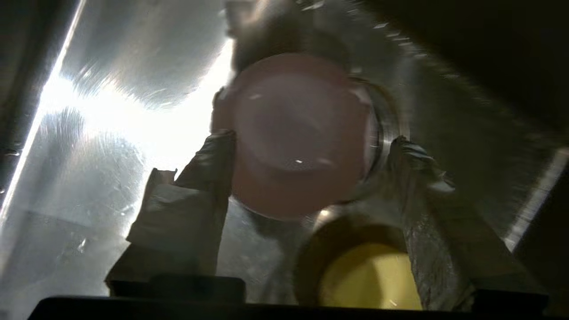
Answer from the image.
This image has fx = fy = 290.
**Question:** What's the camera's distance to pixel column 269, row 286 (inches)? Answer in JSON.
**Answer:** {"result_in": 11.2}

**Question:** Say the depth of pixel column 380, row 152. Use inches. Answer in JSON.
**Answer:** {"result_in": 10.9}

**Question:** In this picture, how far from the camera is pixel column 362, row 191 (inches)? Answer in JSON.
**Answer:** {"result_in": 11.2}

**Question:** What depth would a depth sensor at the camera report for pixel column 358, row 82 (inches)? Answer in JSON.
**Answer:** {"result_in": 10.4}

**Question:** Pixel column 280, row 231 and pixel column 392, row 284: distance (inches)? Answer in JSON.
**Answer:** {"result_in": 5.0}

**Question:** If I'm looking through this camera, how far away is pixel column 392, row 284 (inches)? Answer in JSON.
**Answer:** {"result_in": 11.3}

